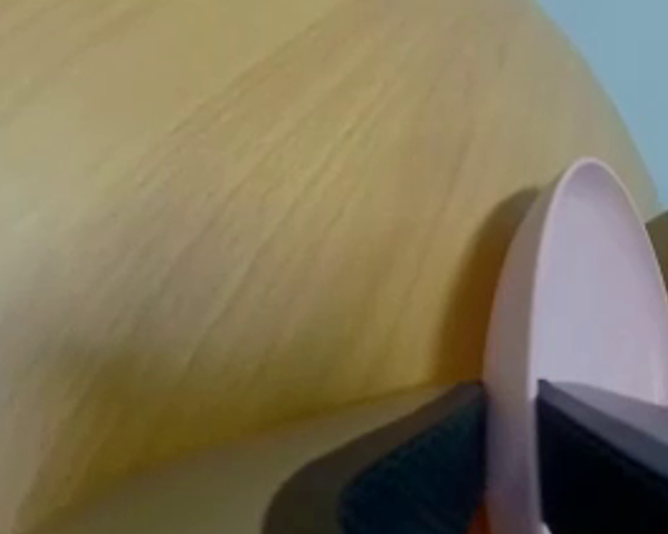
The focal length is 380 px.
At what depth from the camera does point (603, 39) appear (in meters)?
0.827

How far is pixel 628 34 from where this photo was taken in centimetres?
76.2

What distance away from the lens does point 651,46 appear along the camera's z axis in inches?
28.59

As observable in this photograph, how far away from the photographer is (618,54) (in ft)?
2.662

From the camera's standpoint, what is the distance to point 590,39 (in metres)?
0.856

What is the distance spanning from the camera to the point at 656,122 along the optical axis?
0.808 metres

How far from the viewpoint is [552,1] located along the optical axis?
0.892 metres
